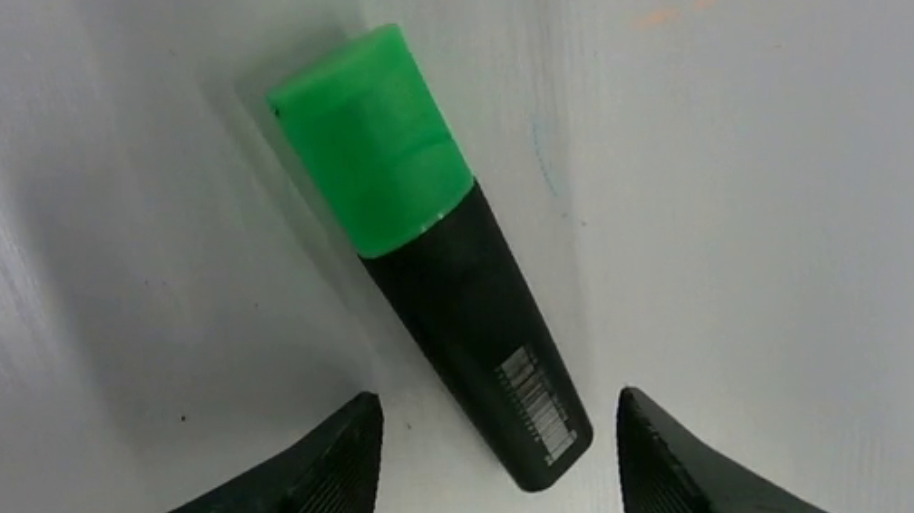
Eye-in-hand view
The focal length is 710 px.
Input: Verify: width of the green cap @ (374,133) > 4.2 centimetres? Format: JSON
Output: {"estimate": false}
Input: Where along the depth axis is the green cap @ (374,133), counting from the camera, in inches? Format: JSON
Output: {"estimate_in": 5}
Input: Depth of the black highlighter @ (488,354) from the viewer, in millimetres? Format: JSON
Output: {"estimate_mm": 147}
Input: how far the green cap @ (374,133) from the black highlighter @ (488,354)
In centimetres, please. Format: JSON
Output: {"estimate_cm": 5}
